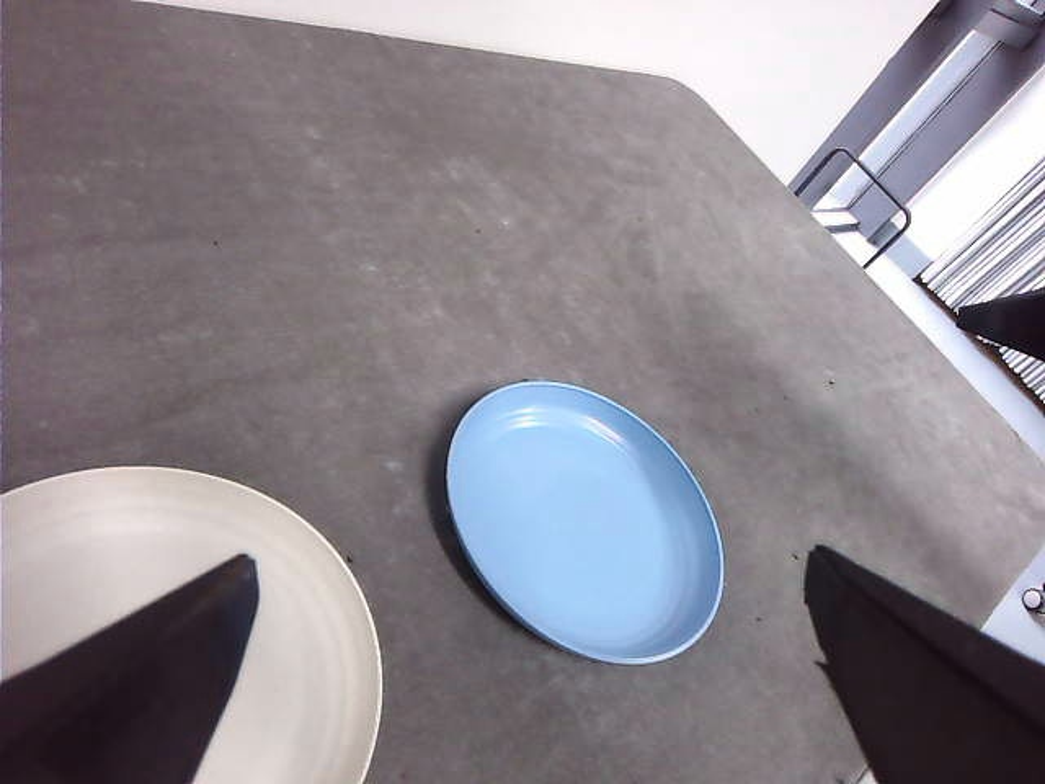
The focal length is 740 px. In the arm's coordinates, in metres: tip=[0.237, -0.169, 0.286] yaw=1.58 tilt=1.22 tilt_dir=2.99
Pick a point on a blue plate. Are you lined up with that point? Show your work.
Blue plate: at (583, 520)
Going straight down, the gripper lands: below the picture
Offset right in the picture ≈ 0.144 m
Offset up in the picture ≈ 0.230 m
Picture right, in the arm's axes = (cos(yaw), sin(yaw)) = (cos(1.58), sin(1.58)) = (-0.009, 1.000)
Picture up, in the arm's axes = (-sin(yaw), cos(yaw)) = (-1.000, -0.009)
Move = offset right · picture right + offset up · picture up = 0.144 · (-0.009, 1.000) + 0.230 · (-1.000, -0.009) = (-0.231, 0.142) m
New position = tip + move = (0.237, -0.169) + (-0.231, 0.142) = (0.006, -0.027) m
Distance to move = √((-0.231)² + 0.142²) = 0.271 m
Lined up (within 0.02 m)? 0.271 ≥ 0.02, so no
